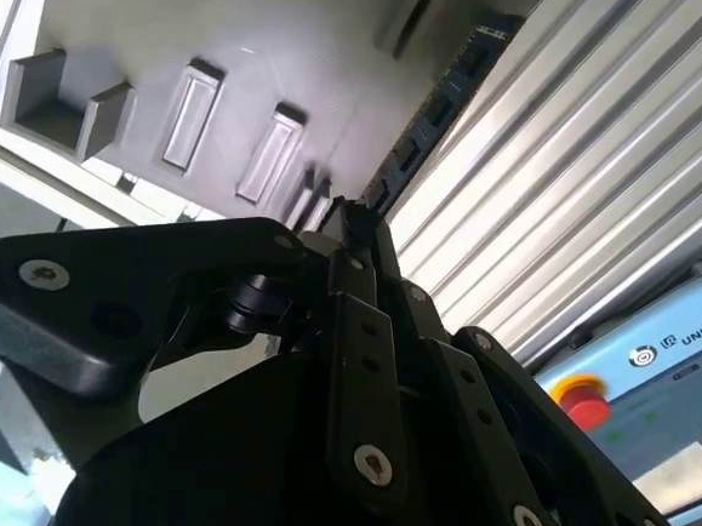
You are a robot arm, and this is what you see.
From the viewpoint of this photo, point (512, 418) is 10.1 cm away.
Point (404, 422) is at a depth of 8.3 cm.
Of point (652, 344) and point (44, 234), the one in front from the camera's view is point (44, 234).
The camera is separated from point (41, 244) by 7.6 cm.
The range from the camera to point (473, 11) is 23.1 cm.
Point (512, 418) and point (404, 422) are 3.0 cm apart.
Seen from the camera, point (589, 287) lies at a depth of 32.5 cm.
